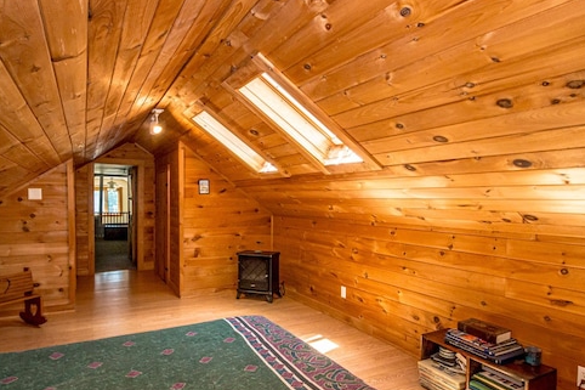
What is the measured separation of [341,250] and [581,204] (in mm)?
2513

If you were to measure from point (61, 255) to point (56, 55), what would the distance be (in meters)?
4.14

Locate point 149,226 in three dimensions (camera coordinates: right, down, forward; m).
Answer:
(-2.79, 0.62, 7.18)

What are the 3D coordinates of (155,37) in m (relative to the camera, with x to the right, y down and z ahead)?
(-0.55, -0.63, 1.51)

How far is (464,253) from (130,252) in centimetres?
717

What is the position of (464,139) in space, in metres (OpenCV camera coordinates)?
(0.87, -0.28, 2.00)

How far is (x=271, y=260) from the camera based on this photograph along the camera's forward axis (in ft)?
16.3

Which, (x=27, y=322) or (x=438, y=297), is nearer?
(x=438, y=297)

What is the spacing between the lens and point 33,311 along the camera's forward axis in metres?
4.20

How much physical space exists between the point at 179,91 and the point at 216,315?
2624 millimetres

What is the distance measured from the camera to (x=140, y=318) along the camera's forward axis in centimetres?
420

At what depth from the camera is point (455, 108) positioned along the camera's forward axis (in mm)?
1825

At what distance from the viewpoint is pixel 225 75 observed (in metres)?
2.57

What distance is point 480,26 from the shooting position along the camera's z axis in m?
1.40

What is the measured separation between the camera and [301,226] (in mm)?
5035

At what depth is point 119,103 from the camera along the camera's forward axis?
8.28 feet

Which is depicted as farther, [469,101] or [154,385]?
[154,385]

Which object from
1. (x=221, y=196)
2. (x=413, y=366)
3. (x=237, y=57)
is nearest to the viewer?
(x=237, y=57)

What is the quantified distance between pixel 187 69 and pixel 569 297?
2811mm

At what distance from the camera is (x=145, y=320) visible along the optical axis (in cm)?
416

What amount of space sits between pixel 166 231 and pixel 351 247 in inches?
124

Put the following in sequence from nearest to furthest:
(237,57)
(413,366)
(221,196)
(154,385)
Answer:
(237,57) < (154,385) < (413,366) < (221,196)

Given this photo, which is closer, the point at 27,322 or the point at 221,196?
the point at 27,322
